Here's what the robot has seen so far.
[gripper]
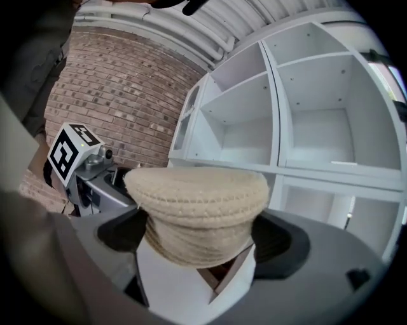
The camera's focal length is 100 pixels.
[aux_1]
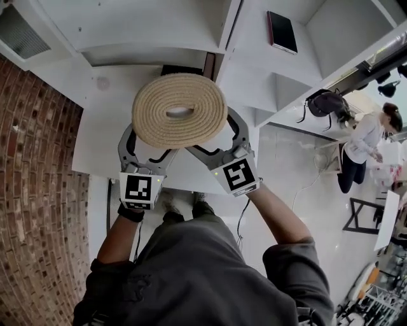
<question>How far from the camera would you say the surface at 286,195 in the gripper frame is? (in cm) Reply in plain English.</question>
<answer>The surface at 286,195 in the gripper frame appears at a camera distance of 14.3 cm.</answer>
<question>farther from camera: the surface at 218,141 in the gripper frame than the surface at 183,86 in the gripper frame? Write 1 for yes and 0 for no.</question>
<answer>0</answer>
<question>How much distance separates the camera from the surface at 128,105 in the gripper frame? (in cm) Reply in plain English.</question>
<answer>The photo places the surface at 128,105 in the gripper frame at a depth of 60.2 cm.</answer>
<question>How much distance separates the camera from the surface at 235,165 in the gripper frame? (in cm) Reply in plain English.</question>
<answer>Measured from the camera, the surface at 235,165 in the gripper frame is 24.8 cm away.</answer>
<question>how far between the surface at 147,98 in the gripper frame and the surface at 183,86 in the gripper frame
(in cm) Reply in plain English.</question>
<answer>A straight line from the surface at 147,98 in the gripper frame to the surface at 183,86 in the gripper frame would be 41.8 cm long.</answer>
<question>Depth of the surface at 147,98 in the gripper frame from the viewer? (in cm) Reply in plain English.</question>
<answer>The distance from the camera to the surface at 147,98 in the gripper frame comes out to 68.1 cm.</answer>
